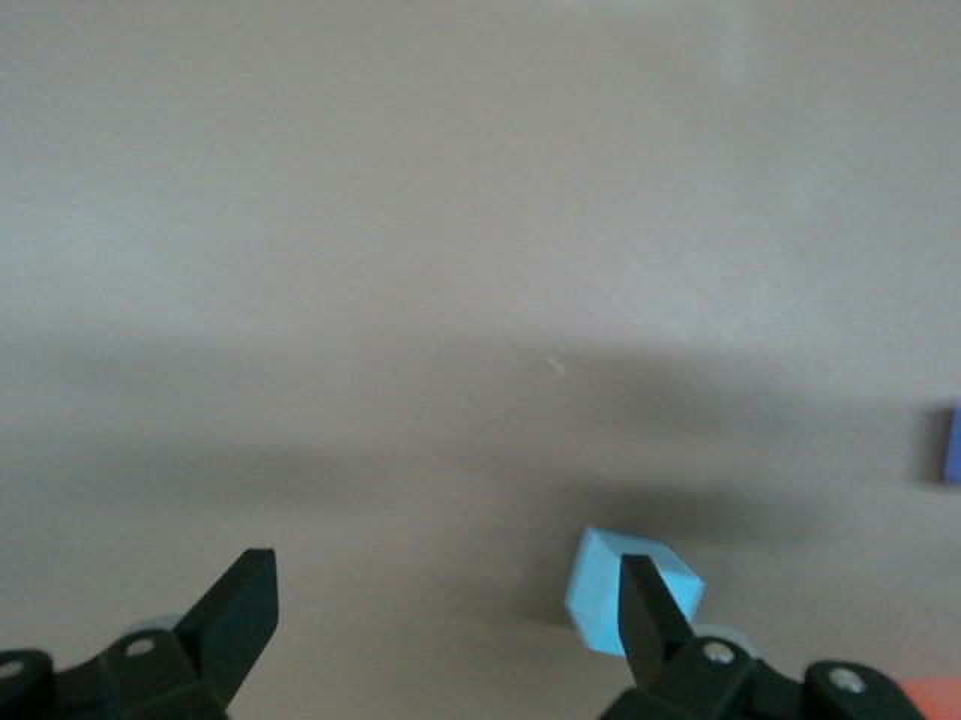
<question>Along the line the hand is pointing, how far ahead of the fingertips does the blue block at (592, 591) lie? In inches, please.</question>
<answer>8.0 in</answer>
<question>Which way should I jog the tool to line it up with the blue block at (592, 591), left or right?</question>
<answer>right</answer>
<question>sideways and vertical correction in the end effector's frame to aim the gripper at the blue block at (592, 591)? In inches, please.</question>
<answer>3.1 in to the right; 4.0 in down</answer>
